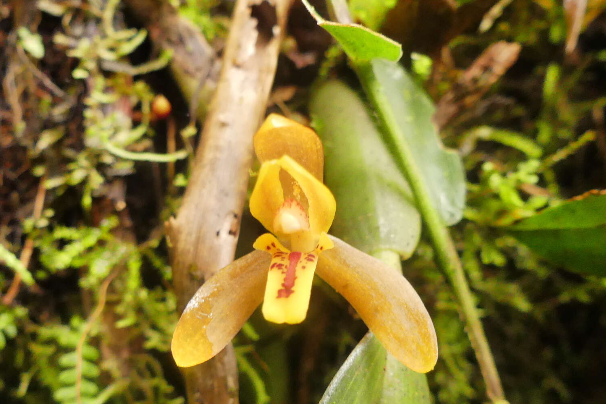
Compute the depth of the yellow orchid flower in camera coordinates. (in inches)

2.7

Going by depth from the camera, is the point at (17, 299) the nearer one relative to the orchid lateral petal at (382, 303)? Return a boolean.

false

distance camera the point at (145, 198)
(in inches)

4.3

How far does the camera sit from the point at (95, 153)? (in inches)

3.9

